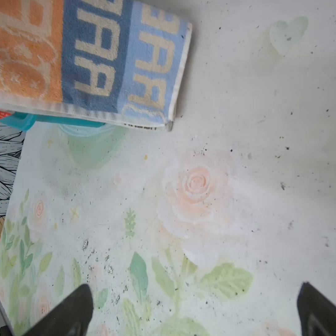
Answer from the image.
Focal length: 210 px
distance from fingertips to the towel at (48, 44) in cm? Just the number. 24.3
